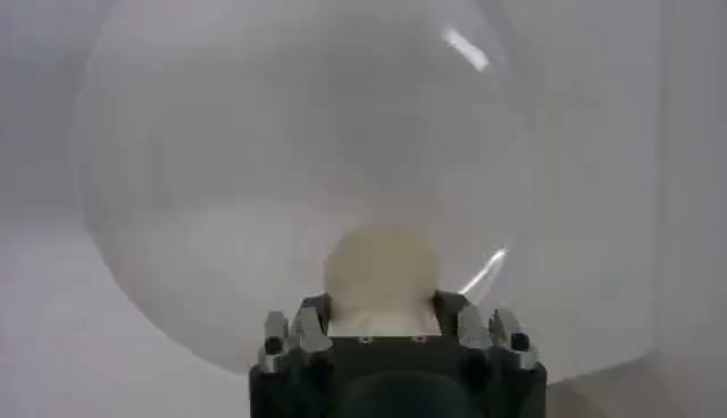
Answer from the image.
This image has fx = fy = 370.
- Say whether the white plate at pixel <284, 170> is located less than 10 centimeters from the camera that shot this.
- No
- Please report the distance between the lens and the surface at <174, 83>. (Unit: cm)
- 23.7 centimeters
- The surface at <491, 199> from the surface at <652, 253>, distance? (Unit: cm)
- 19.5 centimeters
